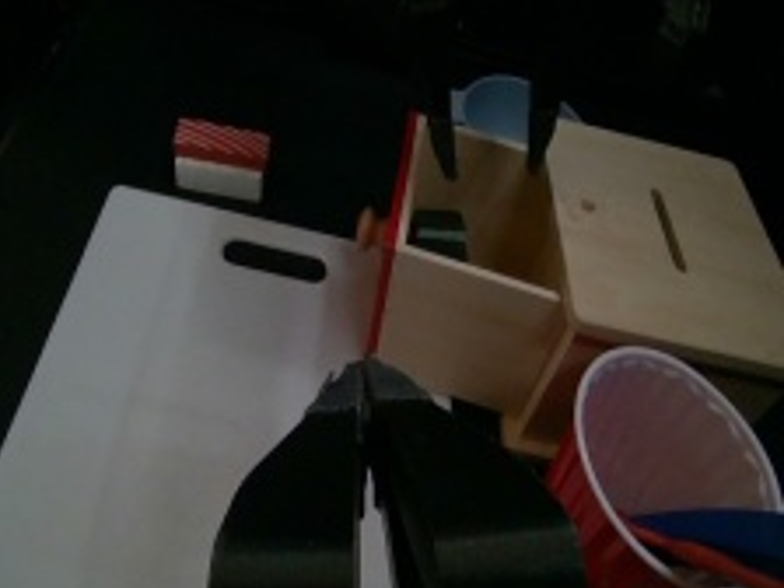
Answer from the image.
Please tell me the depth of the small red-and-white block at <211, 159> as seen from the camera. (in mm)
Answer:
roughly 398 millimeters
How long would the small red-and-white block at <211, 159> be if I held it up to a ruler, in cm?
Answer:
roughly 6.5 centimeters
